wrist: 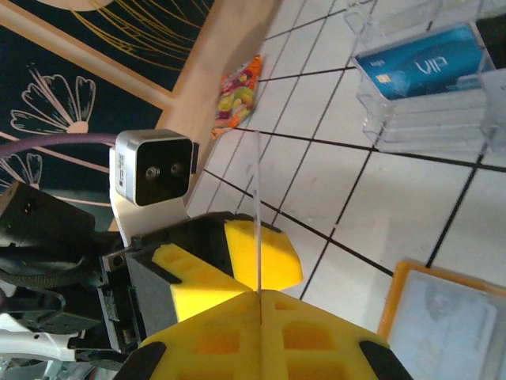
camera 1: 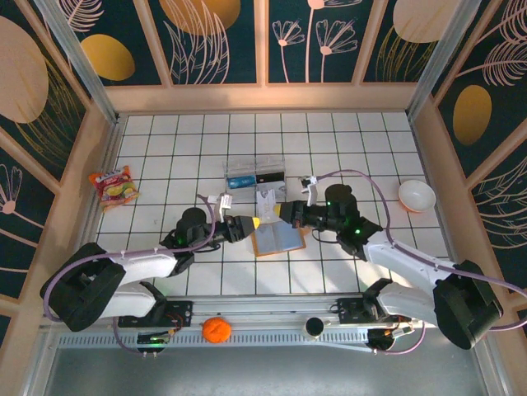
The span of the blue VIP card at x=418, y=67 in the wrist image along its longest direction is 9 cm.
